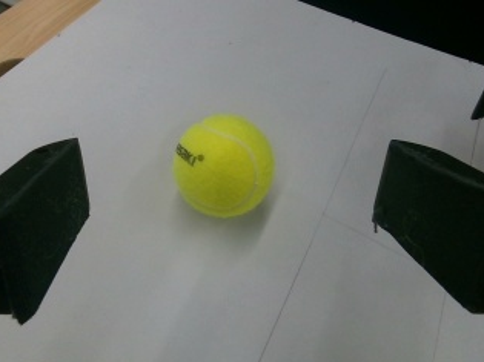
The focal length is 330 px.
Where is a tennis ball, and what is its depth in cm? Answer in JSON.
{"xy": [223, 166], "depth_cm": 19.1}
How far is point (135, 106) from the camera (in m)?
0.288
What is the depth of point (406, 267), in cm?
22.9
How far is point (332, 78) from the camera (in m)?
0.323
